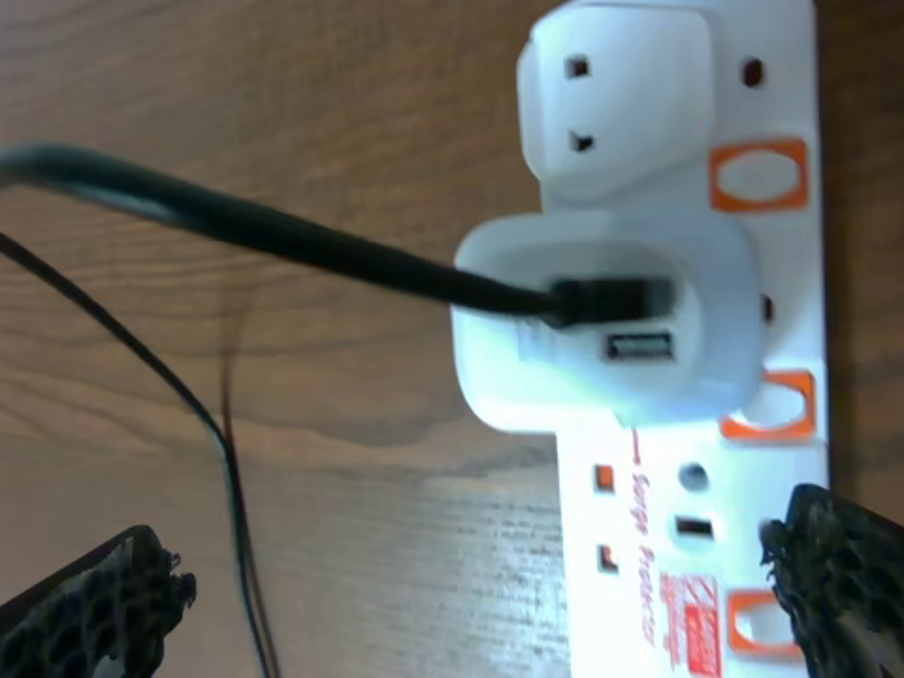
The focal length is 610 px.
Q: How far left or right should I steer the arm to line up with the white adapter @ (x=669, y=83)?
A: The arm's lateral step to align the jaws with the white adapter @ (x=669, y=83) is 51 mm right.
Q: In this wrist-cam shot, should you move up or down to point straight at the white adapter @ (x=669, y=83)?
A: To point straight at the white adapter @ (x=669, y=83), the robot's hand shifts in its camera picture up.
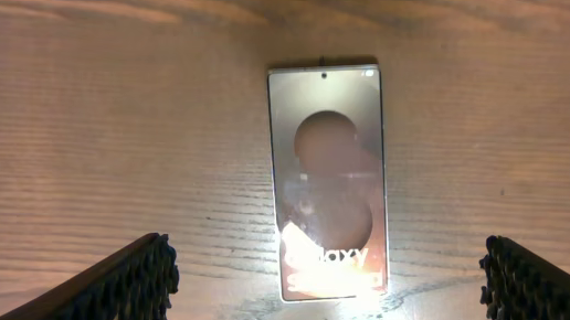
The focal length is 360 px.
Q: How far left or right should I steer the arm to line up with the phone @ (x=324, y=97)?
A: The arm's lateral step to align the jaws with the phone is 8 mm left.
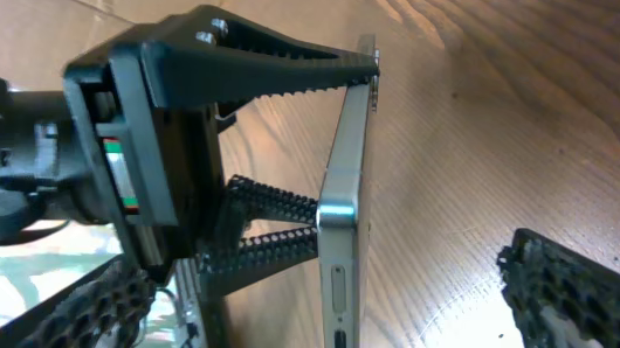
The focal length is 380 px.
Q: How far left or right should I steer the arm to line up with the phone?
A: The arm's lateral step to align the jaws with the phone is 7 mm right.
